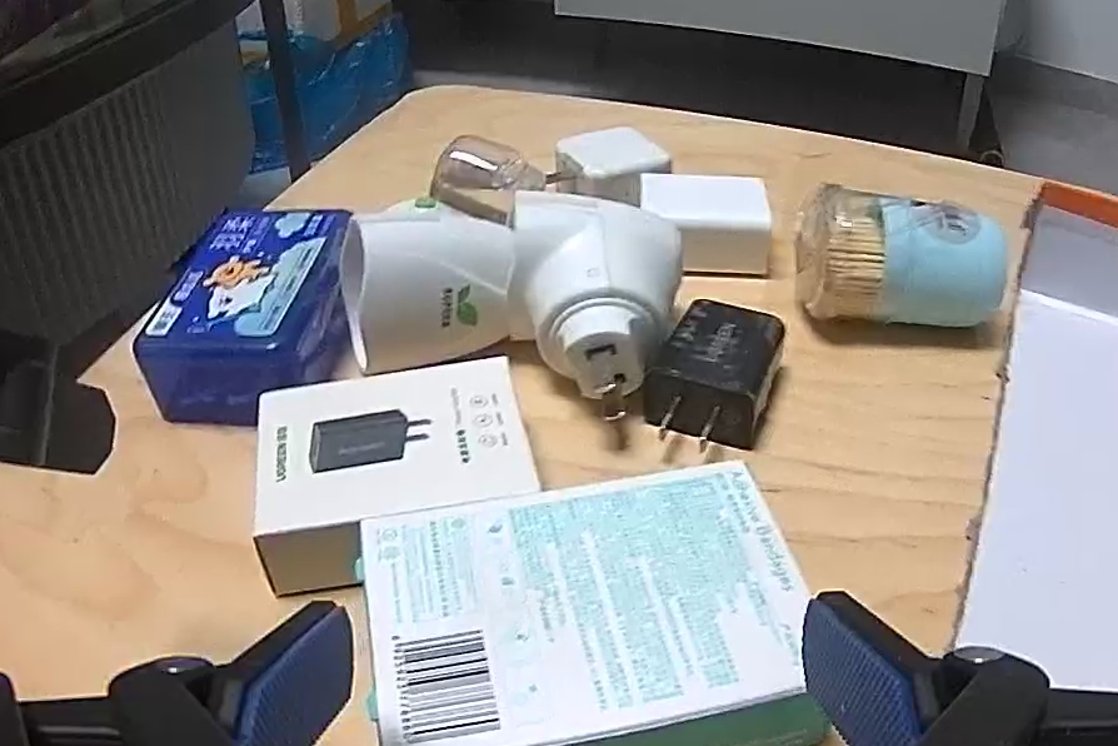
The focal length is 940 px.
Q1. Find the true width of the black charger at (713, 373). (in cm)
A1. 3.6 cm

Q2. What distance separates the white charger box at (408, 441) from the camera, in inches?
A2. 9.9 in

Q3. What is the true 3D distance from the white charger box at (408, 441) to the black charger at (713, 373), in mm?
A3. 94 mm

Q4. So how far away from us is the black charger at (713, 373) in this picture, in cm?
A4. 28.0 cm

